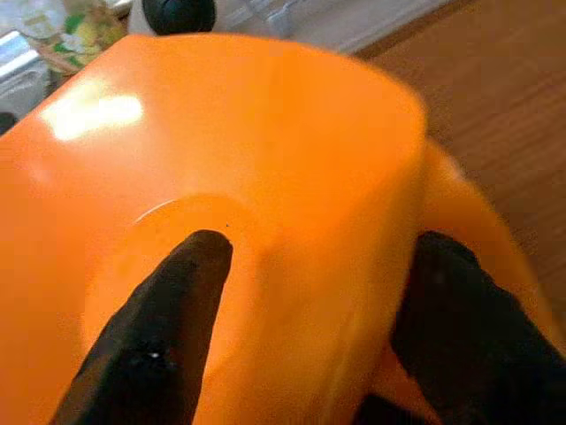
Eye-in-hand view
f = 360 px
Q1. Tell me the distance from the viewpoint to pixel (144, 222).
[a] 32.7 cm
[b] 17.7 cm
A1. [b] 17.7 cm

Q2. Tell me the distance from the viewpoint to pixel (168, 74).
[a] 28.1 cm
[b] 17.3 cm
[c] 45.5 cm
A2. [b] 17.3 cm

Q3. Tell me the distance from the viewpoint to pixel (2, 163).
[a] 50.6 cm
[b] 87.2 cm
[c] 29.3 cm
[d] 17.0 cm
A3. [d] 17.0 cm

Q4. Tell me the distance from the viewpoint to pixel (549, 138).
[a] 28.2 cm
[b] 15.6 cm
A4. [b] 15.6 cm

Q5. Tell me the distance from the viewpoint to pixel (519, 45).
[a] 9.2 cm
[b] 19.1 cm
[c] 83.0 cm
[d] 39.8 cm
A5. [b] 19.1 cm

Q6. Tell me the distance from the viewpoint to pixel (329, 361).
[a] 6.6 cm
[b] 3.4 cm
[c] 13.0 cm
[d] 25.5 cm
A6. [a] 6.6 cm

